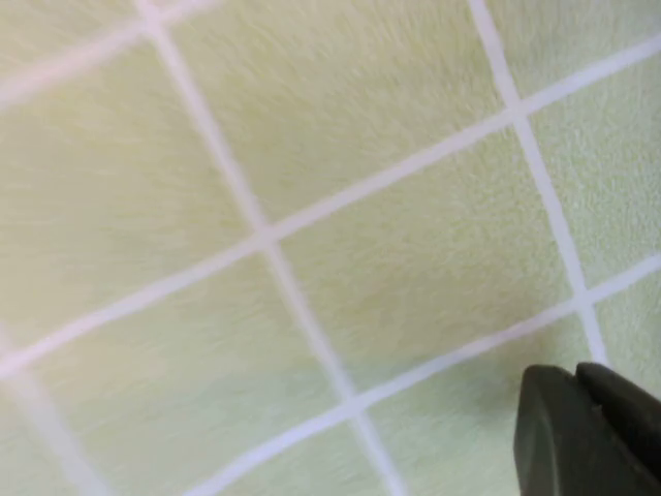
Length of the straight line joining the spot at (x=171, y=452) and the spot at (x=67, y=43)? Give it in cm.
Just about 8.6 cm.
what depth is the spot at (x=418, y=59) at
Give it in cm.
Maybe 12.3 cm.
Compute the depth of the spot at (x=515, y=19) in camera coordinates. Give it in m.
Somewhere near 0.123 m.
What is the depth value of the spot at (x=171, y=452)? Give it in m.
Roughly 0.139 m from the viewpoint.
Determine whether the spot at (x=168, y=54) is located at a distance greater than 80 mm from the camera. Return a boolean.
True
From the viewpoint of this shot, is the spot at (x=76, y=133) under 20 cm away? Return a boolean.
True
